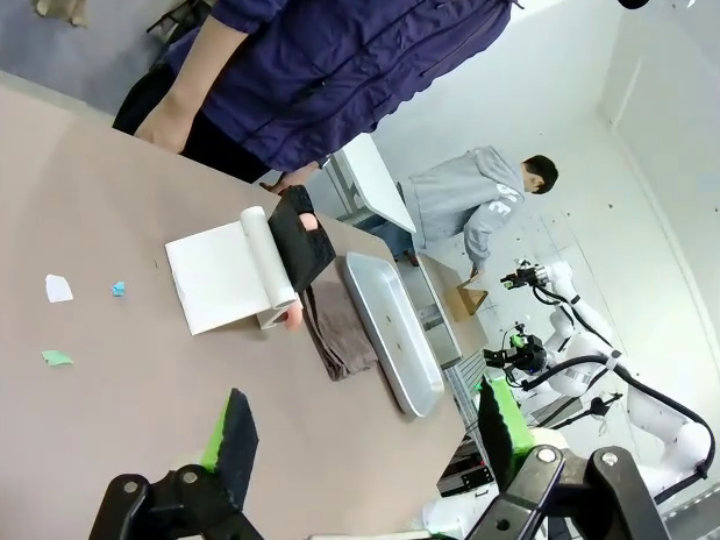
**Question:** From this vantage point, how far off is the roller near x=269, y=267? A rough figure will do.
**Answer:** Around 0.42 m.

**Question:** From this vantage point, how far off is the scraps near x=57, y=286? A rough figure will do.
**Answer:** Around 0.28 m.

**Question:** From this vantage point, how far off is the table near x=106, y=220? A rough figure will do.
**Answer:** Around 0.35 m.

